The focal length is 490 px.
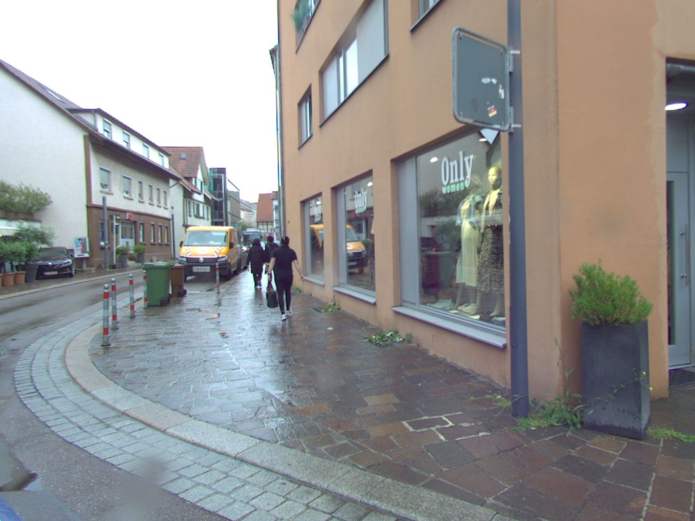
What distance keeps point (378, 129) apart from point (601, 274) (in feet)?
16.4

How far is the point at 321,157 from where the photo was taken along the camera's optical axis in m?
12.0

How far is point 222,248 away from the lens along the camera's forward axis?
20.5 metres

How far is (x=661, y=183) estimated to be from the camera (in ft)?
13.3

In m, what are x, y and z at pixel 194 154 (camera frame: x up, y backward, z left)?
(10.81, -52.00, 15.91)

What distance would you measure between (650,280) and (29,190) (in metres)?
28.9

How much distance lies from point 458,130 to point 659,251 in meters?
2.54

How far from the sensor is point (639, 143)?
13.1ft

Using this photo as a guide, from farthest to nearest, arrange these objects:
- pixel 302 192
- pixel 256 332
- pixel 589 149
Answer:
pixel 256 332, pixel 302 192, pixel 589 149

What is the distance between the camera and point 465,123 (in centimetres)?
555

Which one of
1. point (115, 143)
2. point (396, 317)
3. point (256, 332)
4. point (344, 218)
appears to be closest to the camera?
point (396, 317)

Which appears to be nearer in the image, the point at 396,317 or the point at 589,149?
the point at 589,149

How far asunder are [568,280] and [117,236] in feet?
102

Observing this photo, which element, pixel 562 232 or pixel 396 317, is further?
pixel 396 317

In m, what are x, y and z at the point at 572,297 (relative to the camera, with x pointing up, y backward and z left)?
(-0.28, -3.85, -1.79)

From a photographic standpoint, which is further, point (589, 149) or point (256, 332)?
point (256, 332)

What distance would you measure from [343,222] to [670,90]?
747 cm

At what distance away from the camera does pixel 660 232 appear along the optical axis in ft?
13.3

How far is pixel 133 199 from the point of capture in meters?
33.6

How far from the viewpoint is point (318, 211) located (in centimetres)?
1329

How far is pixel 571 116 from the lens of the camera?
377cm

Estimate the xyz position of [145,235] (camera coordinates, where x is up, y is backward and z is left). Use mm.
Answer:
(1728, -35942, 14346)

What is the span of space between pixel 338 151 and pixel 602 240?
24.0 feet
